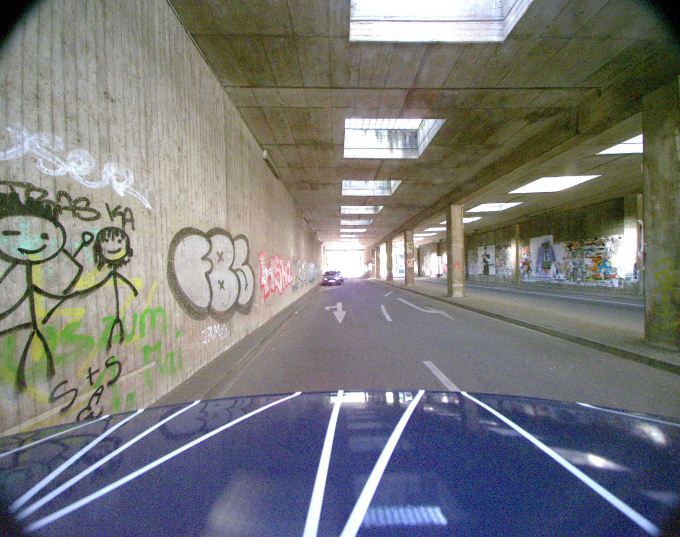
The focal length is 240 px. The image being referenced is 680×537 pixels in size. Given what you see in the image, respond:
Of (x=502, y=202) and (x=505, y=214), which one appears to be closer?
(x=502, y=202)

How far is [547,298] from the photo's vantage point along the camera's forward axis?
11.3m

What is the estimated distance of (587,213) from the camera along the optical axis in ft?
41.9

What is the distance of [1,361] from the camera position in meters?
1.51

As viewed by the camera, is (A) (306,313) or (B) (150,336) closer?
(B) (150,336)

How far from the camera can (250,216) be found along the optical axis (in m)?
5.81

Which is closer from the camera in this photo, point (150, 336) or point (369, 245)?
point (150, 336)

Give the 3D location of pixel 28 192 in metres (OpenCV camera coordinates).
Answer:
(-2.17, -0.54, 1.66)

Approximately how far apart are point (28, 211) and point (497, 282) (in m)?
24.3

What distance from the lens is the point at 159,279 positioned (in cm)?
284

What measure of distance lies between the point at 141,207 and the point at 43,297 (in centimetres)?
127

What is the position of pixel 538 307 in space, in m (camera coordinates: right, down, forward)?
(7.37, 1.35, 8.92)

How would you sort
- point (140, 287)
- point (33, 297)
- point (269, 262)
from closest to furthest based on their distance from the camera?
point (33, 297) → point (140, 287) → point (269, 262)

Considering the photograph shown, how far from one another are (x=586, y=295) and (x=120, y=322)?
1720 cm

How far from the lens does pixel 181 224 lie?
327 centimetres

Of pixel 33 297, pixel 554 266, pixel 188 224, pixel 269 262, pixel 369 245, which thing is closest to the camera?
pixel 33 297

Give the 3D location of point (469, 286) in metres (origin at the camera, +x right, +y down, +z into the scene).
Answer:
(9.91, 1.22, 18.38)

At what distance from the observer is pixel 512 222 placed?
1800 centimetres

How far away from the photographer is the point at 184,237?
3308mm

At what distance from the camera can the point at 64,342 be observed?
1845 mm

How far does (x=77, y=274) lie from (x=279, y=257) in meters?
6.69

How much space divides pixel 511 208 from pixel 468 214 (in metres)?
2.24

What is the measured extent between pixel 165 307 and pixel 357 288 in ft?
52.9
